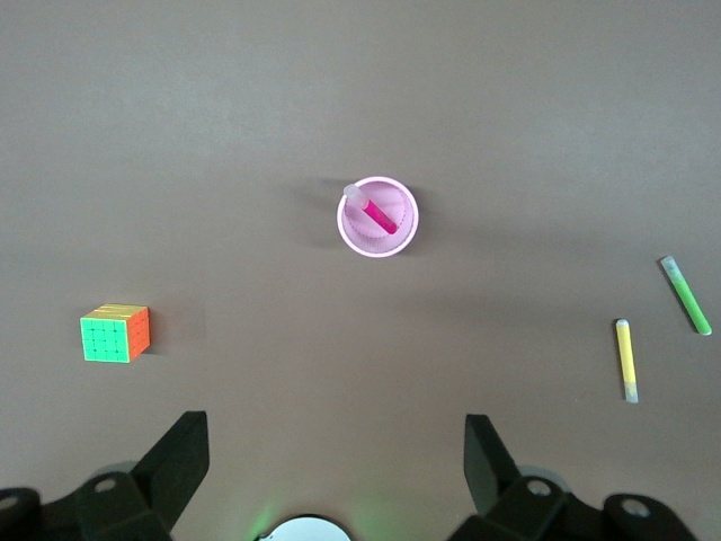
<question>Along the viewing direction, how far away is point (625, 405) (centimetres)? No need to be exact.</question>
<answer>65 centimetres</answer>
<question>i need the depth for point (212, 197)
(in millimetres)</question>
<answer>575 millimetres</answer>
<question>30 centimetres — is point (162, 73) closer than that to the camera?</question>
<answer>no</answer>
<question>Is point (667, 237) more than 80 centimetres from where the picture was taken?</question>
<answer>no</answer>
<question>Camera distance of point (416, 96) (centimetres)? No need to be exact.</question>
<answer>54 centimetres</answer>
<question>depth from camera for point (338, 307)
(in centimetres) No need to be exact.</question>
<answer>61 centimetres</answer>
